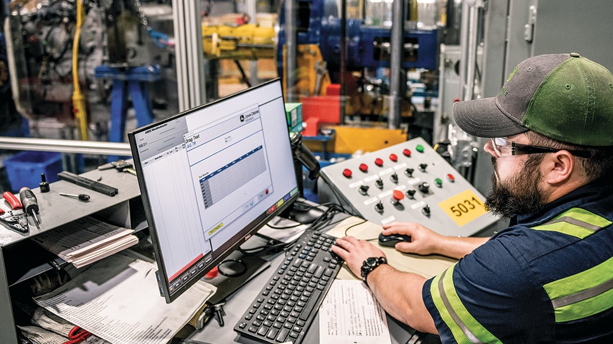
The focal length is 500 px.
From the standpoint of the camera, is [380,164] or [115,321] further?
[380,164]

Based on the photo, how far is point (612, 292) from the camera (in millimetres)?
785

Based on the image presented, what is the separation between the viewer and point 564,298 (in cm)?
78

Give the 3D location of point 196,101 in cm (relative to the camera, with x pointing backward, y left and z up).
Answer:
(-199, 43, 28)

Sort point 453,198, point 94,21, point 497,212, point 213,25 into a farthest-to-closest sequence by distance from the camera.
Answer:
1. point 94,21
2. point 213,25
3. point 453,198
4. point 497,212

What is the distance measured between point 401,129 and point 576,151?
1.84 metres

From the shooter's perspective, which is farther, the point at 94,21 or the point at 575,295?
the point at 94,21

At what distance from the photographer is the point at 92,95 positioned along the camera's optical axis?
5.53 metres

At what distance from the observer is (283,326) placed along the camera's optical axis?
1.05 meters

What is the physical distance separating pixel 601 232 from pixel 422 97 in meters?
3.00

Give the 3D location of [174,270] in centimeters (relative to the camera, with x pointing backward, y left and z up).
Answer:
(-99, 26, -19)

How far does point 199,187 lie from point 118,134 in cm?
235

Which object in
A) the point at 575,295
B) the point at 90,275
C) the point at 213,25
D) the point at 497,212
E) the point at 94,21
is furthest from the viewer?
the point at 94,21

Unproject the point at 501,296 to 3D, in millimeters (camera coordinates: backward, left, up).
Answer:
(-819, -324, -206)

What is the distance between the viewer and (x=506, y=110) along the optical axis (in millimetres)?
924

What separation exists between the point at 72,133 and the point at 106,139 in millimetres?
311

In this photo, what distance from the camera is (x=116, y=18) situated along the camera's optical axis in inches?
119

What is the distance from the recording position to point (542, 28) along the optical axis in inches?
52.6

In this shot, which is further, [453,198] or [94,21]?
[94,21]

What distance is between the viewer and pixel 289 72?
112 inches

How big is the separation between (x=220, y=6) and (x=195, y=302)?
214 inches

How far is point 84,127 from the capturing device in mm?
3412

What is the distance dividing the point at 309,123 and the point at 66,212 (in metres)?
1.76
